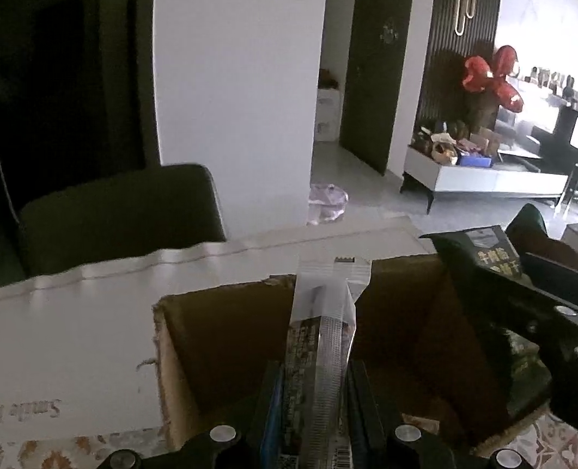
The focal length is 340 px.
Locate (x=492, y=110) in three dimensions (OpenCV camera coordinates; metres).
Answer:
(1.547, -1.040, 2.152)

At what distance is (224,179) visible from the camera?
128.3cm

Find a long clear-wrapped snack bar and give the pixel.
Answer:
[321, 352]

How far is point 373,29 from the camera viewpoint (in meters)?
2.571

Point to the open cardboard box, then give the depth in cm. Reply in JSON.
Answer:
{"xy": [220, 346], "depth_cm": 22.4}

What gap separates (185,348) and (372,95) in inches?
117.58

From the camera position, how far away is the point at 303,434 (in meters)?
0.100

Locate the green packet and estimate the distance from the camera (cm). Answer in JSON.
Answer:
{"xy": [493, 257], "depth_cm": 12.9}

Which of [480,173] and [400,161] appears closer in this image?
[480,173]

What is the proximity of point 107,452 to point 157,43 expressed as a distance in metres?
1.119

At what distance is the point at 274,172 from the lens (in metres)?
1.340

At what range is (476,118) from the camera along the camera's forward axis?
2.216m

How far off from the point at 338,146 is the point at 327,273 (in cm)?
345.1

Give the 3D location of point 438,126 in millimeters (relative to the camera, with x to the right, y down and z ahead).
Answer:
(1080, -841, 2234)

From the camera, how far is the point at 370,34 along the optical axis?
263.6cm

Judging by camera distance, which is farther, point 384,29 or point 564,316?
point 384,29

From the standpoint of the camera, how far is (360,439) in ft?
0.251

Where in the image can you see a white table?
[19, 341]

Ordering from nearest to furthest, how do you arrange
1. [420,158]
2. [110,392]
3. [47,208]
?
[110,392], [47,208], [420,158]

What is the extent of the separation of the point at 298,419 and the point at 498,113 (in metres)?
2.956

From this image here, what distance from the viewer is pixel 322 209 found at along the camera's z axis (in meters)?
1.706
